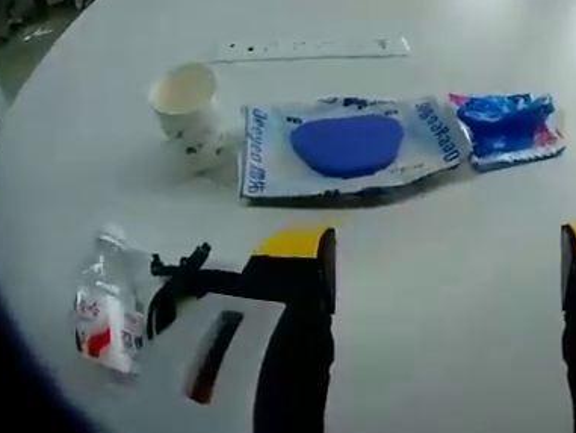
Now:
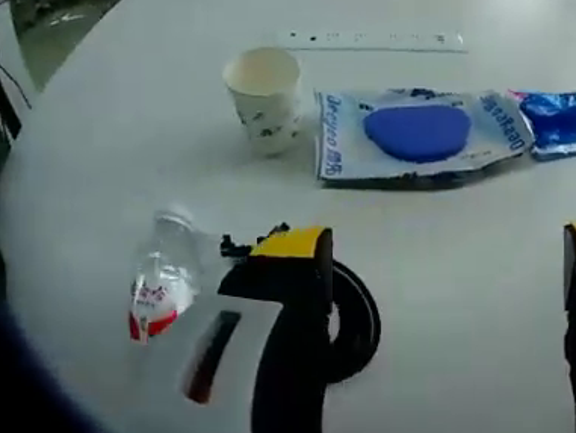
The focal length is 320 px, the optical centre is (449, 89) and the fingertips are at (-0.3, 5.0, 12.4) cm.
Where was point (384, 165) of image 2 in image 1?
[310, 182]
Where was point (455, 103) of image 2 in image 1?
[389, 112]
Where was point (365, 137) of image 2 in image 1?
[292, 152]
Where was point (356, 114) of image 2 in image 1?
[283, 128]
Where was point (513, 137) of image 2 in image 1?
[448, 147]
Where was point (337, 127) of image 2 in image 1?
[263, 143]
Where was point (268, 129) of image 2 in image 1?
[191, 147]
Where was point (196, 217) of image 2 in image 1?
[128, 236]
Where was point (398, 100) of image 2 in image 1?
[329, 111]
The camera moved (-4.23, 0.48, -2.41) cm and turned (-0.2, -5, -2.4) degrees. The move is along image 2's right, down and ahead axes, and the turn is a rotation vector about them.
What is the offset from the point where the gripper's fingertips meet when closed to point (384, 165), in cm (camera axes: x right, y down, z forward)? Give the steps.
Same point in image 1: (310, 182)
Lens distortion: too large to triangulate
Estimated depth ≈ 27.8 cm
Right of the camera ≈ -5.8 cm
Down from the camera ≈ 6.8 cm
Offset = (right, down, depth) - fingertips = (-5.8, 6.8, 27.8) - (-0.3, 5.0, 12.4) = (-5.5, 1.8, 15.4) cm
Is that point where the fingertips would close? no
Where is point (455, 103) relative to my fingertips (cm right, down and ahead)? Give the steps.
Same point in image 1: (389, 112)
Lens distortion: small
Corrected for the turn = (389, 112) rotated by (0.2, 5, 2.4) degrees = (417, 109)
Disparity in x = 417 - 455 = -38 px
Pixels from centre = 417 - 449 = -32 px
Depth = (focal length · move right - pixels from centre · move ahead) / disparity = (320 · (-4.23) - (-32) · (-2.41)) / (-38) = (-1353.6 - 77.12) / (-38) = -1430.72 / (-38) = 37.7 cm
Right of the camera = (x - centre x) · depth / focal length = (455 - 449) · 37.7 / 320 = 0.7 cm
Down from the camera = (y - centre y) · depth / focal length = (103 - 89) · 37.7 / 320 = 1.6 cm
Offset = (right, down, depth) - fingertips = (0.7, 1.6, 37.7) - (-0.3, 5.0, 12.4) = (1.0, -3.4, 25.3) cm
Is that point where the fingertips would close? no
